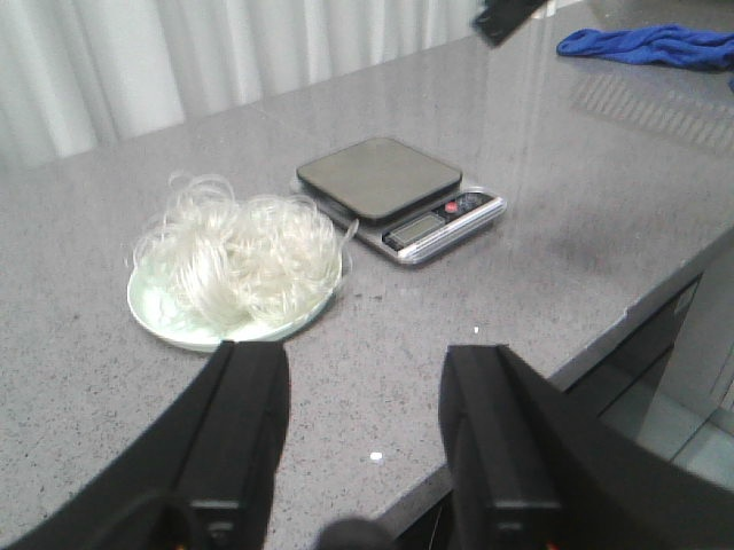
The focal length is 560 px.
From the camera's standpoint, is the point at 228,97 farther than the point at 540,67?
No

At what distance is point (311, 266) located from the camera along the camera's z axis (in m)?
0.46

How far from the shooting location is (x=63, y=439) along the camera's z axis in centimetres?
38.5

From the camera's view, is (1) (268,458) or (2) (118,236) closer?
(1) (268,458)

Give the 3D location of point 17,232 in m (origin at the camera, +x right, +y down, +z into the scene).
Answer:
(-0.370, -0.019, 0.599)

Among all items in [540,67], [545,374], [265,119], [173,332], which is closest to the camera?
[545,374]

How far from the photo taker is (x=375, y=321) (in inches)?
18.30

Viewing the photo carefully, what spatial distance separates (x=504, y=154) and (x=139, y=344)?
0.47 meters

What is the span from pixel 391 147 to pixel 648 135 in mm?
338

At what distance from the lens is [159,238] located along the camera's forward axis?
0.54 meters

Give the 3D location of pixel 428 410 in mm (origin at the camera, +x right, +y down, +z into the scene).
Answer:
(42, 112, 391)

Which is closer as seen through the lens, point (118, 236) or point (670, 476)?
point (670, 476)

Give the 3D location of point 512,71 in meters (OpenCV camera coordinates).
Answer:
(0.239, -0.296, 0.939)

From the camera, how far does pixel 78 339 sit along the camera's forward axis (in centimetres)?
46.3

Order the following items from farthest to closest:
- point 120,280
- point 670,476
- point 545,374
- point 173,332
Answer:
point 120,280, point 173,332, point 545,374, point 670,476

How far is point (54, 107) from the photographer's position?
0.71m

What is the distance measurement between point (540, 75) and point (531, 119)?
0.604 ft

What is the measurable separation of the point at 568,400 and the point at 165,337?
0.39m

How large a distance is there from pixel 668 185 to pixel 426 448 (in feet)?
1.43

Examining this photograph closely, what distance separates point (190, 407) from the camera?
89 mm

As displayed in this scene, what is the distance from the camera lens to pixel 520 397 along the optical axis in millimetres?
95

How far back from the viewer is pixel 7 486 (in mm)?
357

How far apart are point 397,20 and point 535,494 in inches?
40.19
